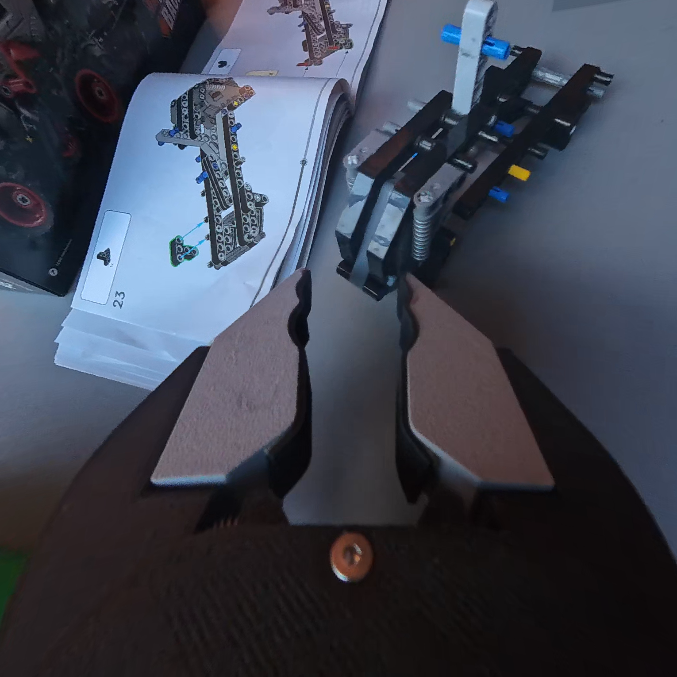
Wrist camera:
(1) From the camera, how far is the spot at pixel column 313, row 523 (meters)?
Solution: 0.156 meters
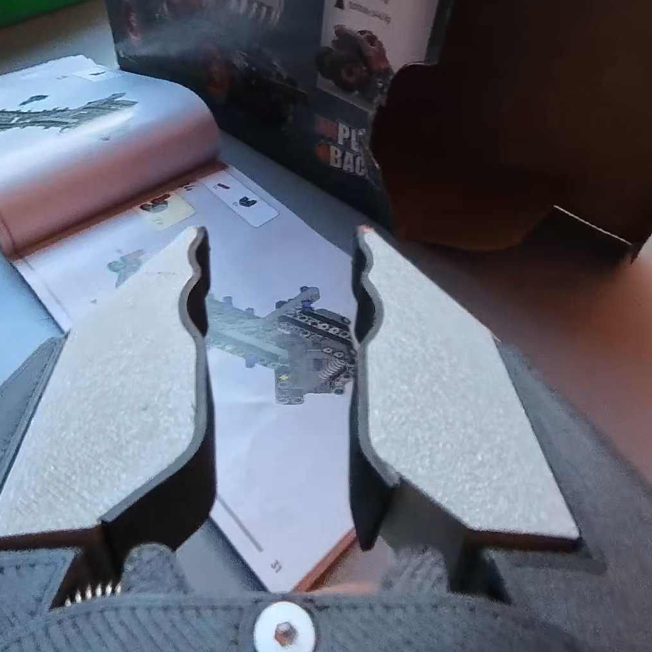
(2) From the camera, how far is the spot at pixel column 244, row 159 (meters)?
Solution: 0.301 meters
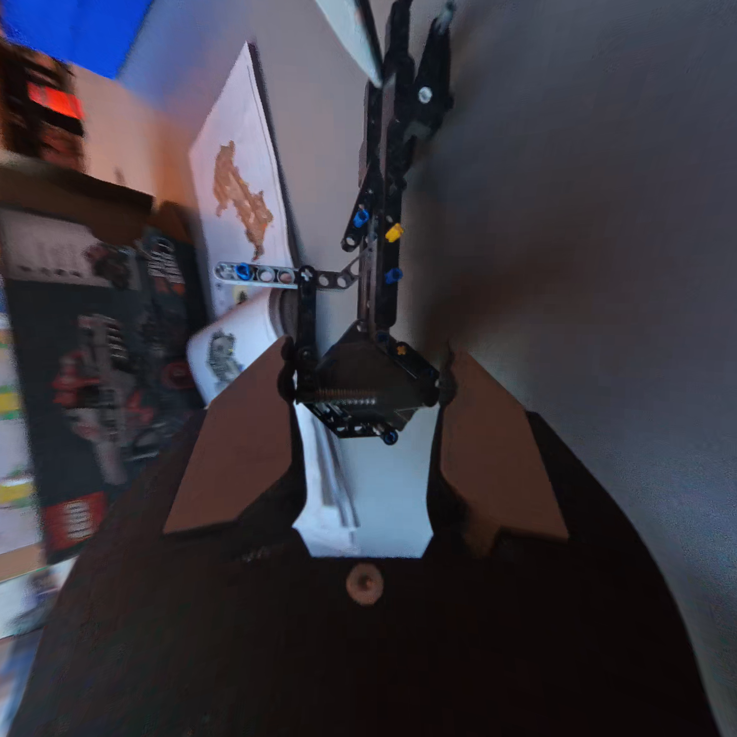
(3) From the camera, how far is the spot at pixel column 141, row 446 (meters)?
Solution: 0.253 meters
